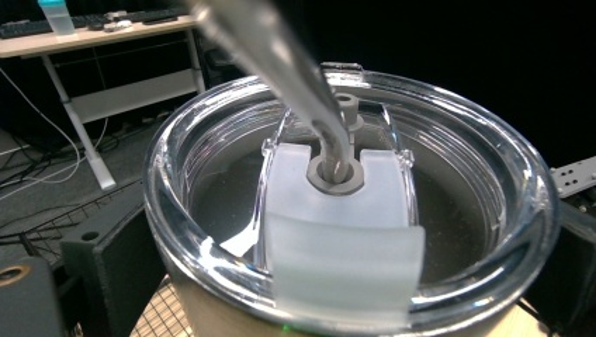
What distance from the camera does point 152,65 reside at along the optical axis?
1.86 meters

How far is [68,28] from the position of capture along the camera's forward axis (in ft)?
4.14

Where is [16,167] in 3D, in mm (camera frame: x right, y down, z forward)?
(-1661, -6, 1783)

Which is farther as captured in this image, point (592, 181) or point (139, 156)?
point (139, 156)

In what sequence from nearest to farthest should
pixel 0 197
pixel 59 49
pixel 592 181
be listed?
pixel 592 181, pixel 59 49, pixel 0 197

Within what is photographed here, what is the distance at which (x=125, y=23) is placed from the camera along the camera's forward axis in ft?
4.46

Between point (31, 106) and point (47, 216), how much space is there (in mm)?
619

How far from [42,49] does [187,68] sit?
2.899 ft

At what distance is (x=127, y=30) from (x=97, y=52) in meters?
0.49

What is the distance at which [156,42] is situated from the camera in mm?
1808

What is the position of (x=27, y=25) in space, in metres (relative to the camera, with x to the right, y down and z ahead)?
(-1.184, -0.625, 1.327)

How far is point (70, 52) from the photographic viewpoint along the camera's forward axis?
1.59 m

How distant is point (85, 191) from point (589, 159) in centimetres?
194.9

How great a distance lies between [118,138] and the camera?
2090 mm

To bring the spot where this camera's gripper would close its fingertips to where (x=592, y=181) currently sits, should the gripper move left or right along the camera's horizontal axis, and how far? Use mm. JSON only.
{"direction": "right", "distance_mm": 316}

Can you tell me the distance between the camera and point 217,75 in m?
2.11

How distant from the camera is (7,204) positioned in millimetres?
1543

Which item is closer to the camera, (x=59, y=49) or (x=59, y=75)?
(x=59, y=49)

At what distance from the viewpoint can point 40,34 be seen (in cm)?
131.1

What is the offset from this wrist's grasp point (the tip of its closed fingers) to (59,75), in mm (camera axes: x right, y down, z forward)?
(-1274, -505, 1491)

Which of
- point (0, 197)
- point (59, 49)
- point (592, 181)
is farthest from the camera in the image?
point (0, 197)

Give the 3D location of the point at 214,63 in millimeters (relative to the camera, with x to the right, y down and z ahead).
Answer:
(-565, -708, 2052)

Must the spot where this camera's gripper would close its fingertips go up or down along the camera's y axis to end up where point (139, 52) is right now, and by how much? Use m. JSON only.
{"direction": "up", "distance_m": 0.691}

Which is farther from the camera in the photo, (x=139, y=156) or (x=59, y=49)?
(x=139, y=156)

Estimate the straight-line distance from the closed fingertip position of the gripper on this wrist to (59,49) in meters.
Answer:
1.52

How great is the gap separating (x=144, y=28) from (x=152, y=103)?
882 mm

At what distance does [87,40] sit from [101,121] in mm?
822
